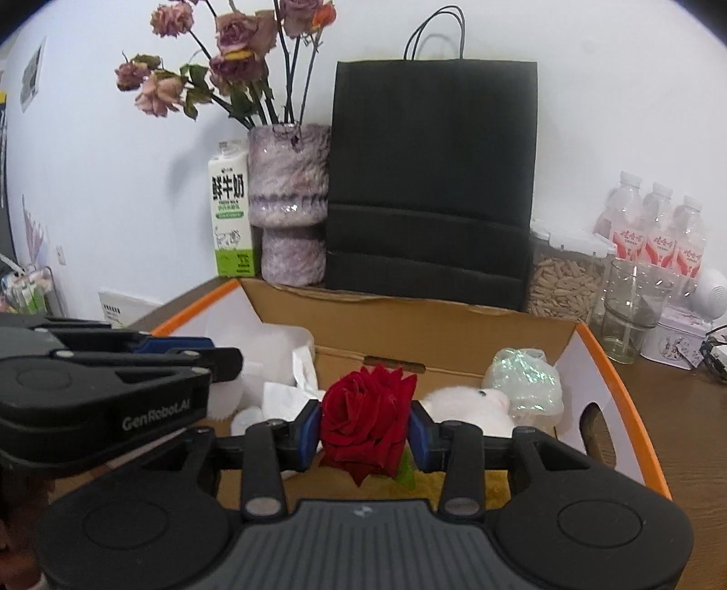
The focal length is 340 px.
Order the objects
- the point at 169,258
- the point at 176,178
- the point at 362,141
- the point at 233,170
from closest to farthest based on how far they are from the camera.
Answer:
1. the point at 362,141
2. the point at 233,170
3. the point at 176,178
4. the point at 169,258

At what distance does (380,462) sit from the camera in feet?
0.41

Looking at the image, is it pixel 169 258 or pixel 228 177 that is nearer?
pixel 228 177

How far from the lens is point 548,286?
1.210ft

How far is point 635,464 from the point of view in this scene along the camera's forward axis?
0.13 metres

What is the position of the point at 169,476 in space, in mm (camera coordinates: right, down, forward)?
(-43, 32, 60)

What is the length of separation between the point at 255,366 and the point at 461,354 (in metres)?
0.18

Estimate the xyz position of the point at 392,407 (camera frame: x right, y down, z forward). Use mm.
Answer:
(11, 32, 133)

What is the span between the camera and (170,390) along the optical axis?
0.09m

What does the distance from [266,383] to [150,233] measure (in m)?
0.76

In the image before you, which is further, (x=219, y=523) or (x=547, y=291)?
(x=547, y=291)

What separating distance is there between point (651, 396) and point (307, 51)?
662mm

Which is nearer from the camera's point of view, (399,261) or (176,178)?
(399,261)

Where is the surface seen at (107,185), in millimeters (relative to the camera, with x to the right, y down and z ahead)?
(-768, -426, 722)

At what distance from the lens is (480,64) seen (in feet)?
0.91

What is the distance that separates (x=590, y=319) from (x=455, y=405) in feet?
0.99

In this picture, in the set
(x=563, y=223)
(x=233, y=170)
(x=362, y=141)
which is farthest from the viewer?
(x=233, y=170)

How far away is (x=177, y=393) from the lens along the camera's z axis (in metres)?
0.10

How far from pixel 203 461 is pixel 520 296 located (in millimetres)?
395

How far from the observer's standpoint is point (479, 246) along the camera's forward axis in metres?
0.38

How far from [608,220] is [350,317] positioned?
1.255ft

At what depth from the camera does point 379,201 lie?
1.311 feet

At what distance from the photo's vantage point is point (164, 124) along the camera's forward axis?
57.3cm
